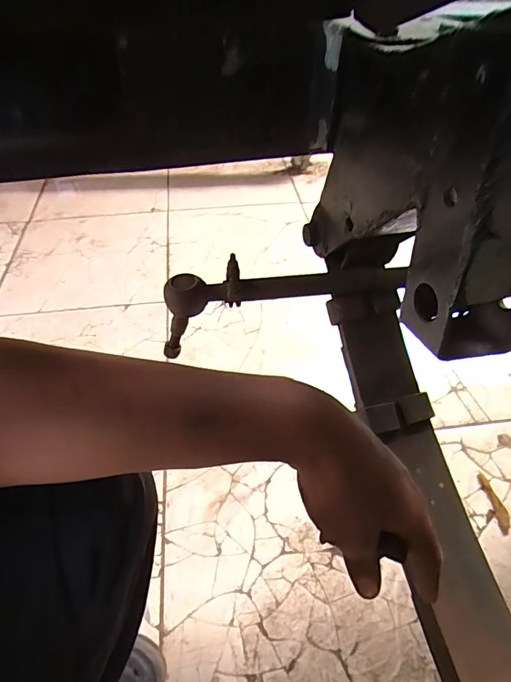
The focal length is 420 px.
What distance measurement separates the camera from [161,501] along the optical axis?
650 mm

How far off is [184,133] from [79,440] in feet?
0.766

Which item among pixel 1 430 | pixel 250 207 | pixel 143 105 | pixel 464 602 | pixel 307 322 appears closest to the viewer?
pixel 1 430

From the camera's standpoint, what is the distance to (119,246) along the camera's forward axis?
1034mm

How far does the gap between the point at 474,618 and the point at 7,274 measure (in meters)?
1.069

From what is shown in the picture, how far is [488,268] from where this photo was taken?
0.727ft

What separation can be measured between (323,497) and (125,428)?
0.363ft

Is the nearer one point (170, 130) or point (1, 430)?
point (1, 430)

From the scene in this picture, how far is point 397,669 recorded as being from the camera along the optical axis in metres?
0.511

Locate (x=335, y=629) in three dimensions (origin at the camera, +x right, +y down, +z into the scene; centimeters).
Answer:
(10.5, 37.5, 54.1)

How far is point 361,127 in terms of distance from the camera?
0.959ft

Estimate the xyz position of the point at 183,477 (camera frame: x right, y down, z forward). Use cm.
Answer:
(-11.7, 22.0, 67.4)

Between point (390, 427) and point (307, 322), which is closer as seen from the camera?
point (390, 427)

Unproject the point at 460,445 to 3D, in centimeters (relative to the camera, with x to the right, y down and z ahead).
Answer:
(34.5, 17.5, 69.8)

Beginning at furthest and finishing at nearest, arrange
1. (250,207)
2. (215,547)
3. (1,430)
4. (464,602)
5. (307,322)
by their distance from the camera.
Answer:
(250,207) → (307,322) → (215,547) → (464,602) → (1,430)

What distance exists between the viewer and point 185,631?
54.1 centimetres

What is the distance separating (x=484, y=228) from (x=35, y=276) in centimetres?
101.4

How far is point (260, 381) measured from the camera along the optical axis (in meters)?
0.243

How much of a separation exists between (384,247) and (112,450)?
28.4cm

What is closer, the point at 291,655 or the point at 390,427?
the point at 390,427

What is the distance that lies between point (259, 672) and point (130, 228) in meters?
0.961

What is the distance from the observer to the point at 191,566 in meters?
0.591

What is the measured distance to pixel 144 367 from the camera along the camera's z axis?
243 millimetres
